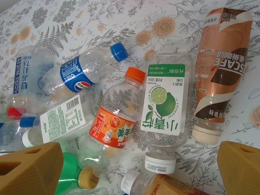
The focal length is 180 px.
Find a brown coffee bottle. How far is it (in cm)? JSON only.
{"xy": [220, 67], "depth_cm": 20.4}
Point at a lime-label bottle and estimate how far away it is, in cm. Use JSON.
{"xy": [166, 108], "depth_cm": 23.2}
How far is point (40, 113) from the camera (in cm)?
33.3
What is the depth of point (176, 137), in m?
0.218
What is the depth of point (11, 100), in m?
0.432
